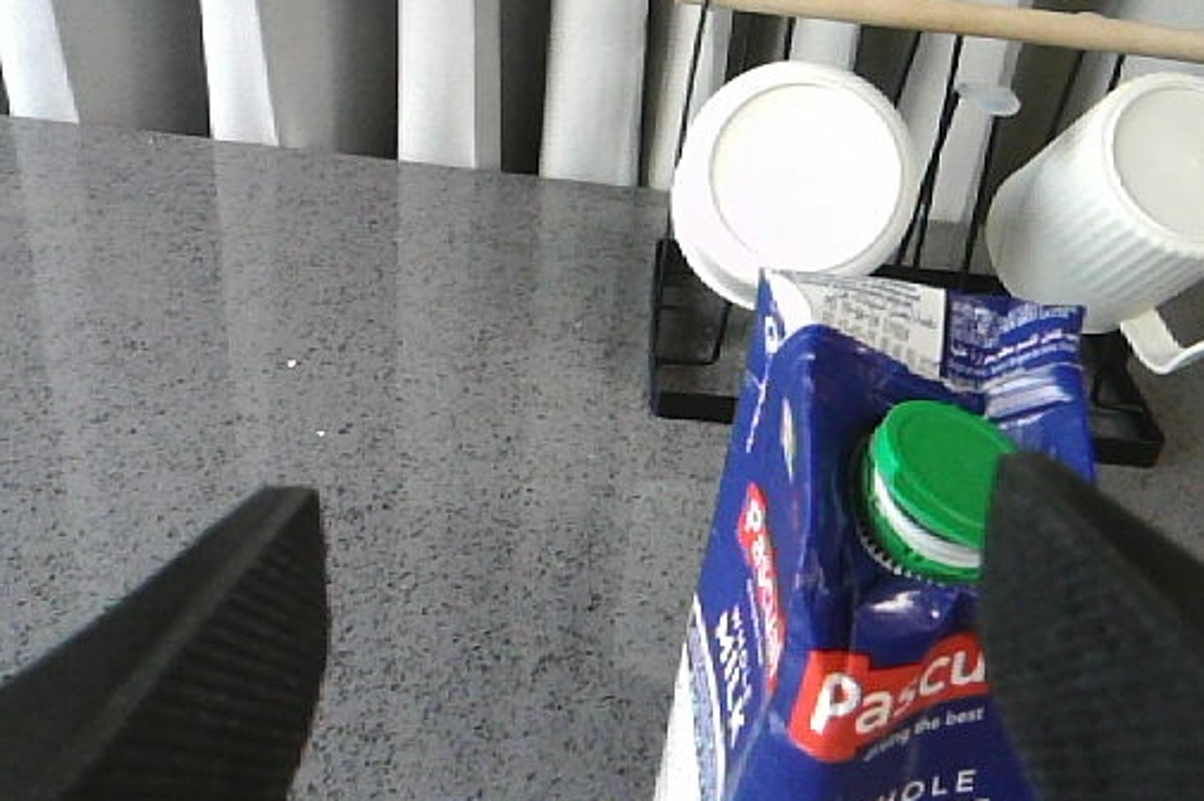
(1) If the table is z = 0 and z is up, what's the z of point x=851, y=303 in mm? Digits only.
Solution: 199
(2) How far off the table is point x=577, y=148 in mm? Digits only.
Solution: 21
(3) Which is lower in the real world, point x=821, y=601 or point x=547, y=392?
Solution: point x=547, y=392
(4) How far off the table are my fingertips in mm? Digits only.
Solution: 233
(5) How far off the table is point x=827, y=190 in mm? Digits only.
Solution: 133
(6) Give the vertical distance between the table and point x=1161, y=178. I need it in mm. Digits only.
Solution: 144
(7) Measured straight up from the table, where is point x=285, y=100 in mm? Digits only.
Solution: 31
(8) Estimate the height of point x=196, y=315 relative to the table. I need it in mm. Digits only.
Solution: 0
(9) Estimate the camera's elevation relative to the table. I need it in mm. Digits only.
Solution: 321
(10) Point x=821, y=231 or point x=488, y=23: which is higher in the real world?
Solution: point x=821, y=231
